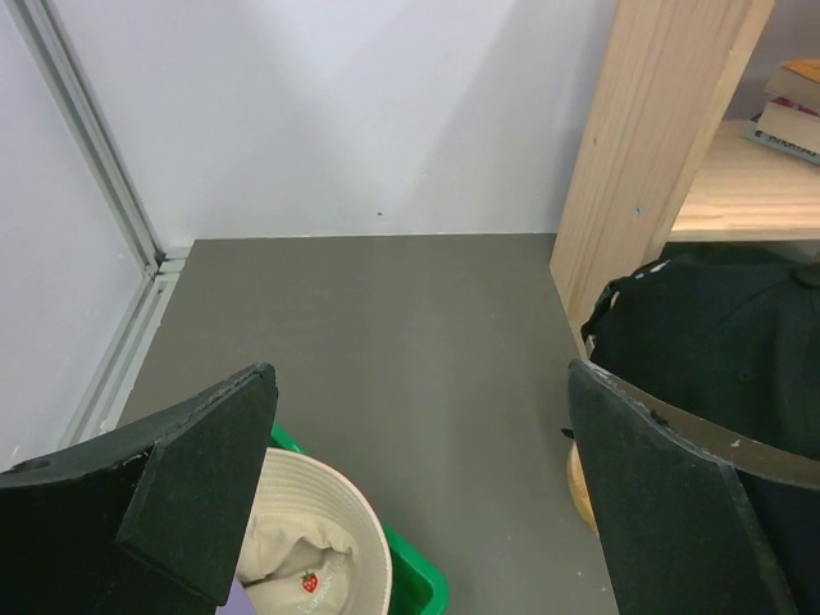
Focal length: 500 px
[request] A horizontal scan of the image sees the black cap at [710, 329] before the cream brimmed hat at [314, 556]. At which edge, right or left, does the scan finish?
[reply] Left.
[request] Moving sideways, through which edge could the black cap at [710, 329] leave the frame after the shorter trip: right or left?
[reply] Right.
